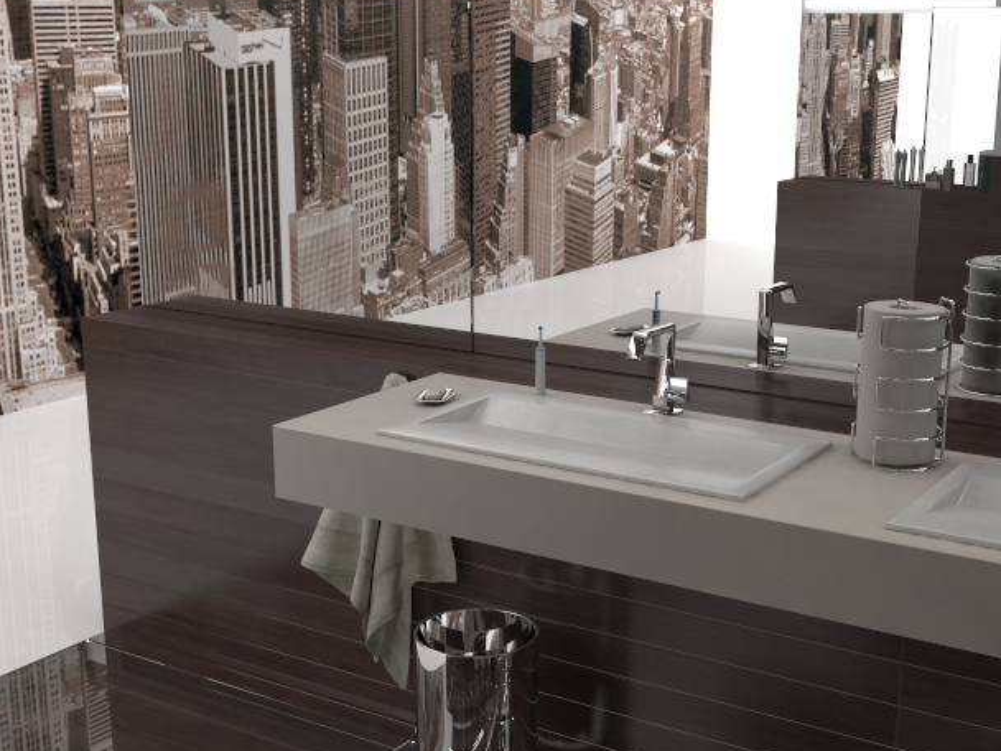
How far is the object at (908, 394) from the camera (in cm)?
232.4
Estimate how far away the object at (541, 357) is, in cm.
274.6
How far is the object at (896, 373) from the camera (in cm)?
232.2
